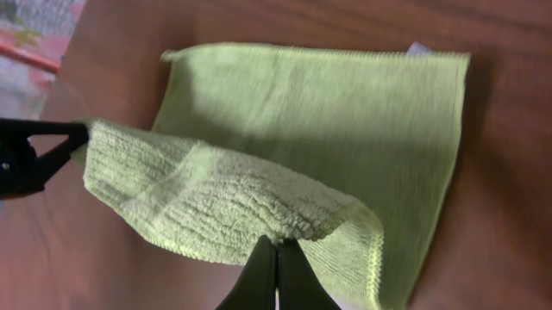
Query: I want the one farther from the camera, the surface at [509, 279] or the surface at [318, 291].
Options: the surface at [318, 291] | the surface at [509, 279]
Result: the surface at [509, 279]
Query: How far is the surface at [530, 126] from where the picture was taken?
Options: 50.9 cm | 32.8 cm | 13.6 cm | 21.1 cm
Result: 13.6 cm
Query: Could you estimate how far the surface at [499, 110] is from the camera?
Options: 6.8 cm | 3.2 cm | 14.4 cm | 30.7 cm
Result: 14.4 cm
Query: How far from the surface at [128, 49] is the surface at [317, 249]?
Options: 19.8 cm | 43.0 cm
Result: 43.0 cm
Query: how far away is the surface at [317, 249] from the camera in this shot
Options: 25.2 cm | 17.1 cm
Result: 17.1 cm
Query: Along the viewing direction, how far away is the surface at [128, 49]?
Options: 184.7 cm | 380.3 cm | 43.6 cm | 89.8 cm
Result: 43.6 cm
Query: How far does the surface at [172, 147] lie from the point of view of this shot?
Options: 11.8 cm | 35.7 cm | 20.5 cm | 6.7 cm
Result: 20.5 cm
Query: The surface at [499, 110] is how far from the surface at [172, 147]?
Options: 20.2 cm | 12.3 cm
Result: 20.2 cm
